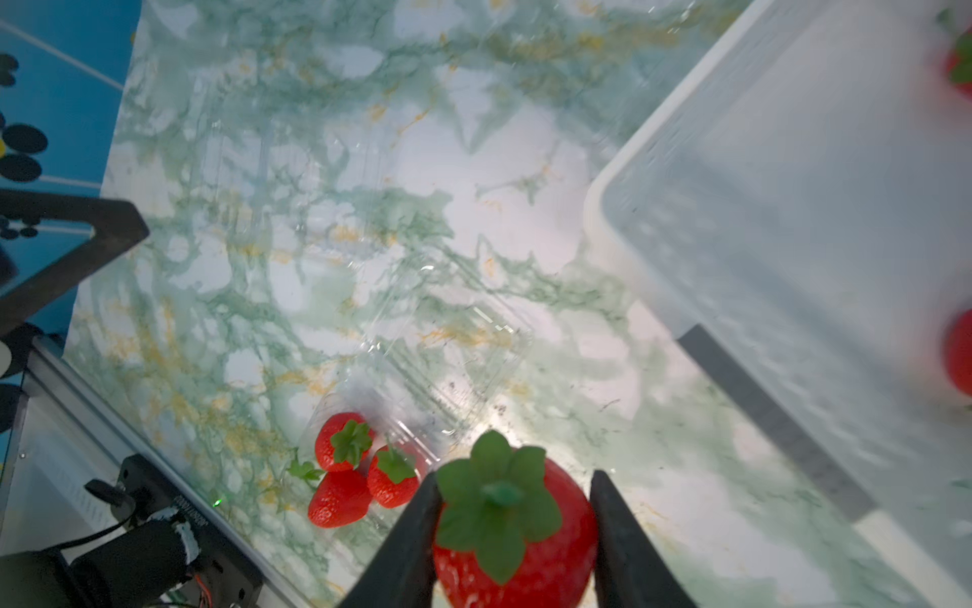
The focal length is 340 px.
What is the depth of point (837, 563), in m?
0.19
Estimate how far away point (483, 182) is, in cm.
23.7
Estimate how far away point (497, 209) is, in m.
0.23
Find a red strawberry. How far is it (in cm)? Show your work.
Pixel: (346, 435)
Edges: (322, 427), (361, 456)
Size in pixels = √((361 - 322)² + (456 - 427)²) = 49 px
Physical size ≈ 3.6 cm
Depth = focal length × physical size / size in pixels = 340 × 3.6 / 49 = 25.0 cm
